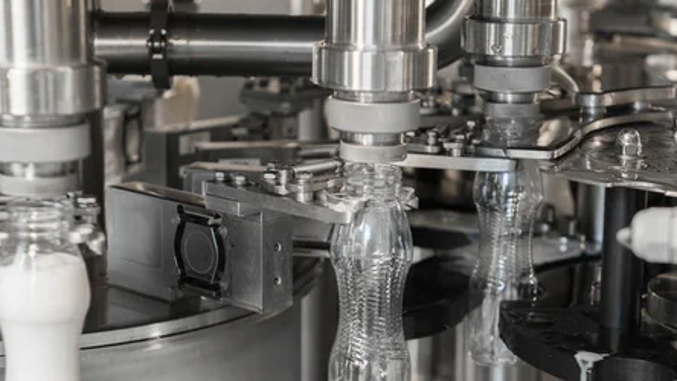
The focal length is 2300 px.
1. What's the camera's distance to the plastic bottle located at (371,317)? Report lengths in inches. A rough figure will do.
The range from the camera to the plastic bottle located at (371,317) is 60 in.
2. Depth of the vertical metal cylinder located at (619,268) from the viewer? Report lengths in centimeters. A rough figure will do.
The vertical metal cylinder located at (619,268) is at a depth of 163 cm.
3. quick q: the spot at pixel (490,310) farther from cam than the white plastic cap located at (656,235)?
yes
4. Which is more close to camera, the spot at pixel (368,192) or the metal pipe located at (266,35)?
The nearer to the camera, of the spot at pixel (368,192) and the metal pipe located at (266,35), is the spot at pixel (368,192).
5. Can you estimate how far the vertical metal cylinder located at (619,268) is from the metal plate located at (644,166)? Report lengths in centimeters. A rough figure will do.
The metal plate located at (644,166) and the vertical metal cylinder located at (619,268) sit about 9 cm from each other.
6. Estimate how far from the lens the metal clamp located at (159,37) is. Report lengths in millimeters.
Looking through the camera, the metal clamp located at (159,37) is about 1743 mm away.
